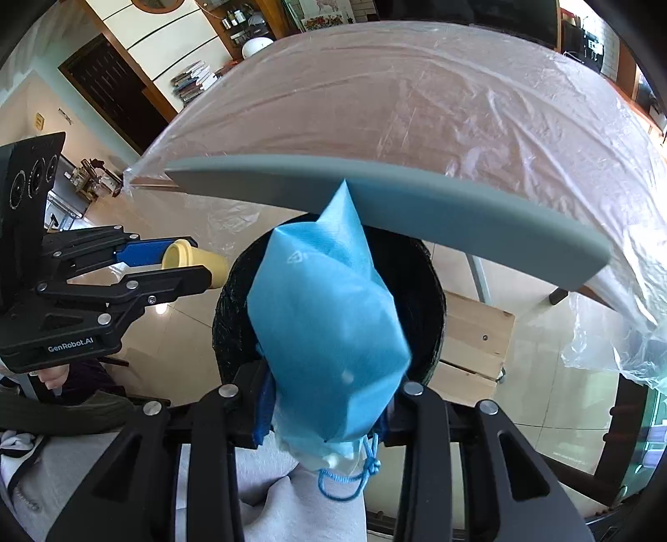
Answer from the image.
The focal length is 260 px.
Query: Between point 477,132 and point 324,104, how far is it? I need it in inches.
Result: ~5 inches
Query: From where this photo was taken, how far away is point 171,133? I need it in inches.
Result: ~10 inches
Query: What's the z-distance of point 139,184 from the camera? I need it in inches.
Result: ~10 inches
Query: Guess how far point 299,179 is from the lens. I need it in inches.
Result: ~5 inches
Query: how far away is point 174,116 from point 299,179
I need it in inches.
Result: ~83 inches
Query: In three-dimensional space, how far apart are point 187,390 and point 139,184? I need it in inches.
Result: ~43 inches
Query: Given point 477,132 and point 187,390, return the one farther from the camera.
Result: Point 187,390
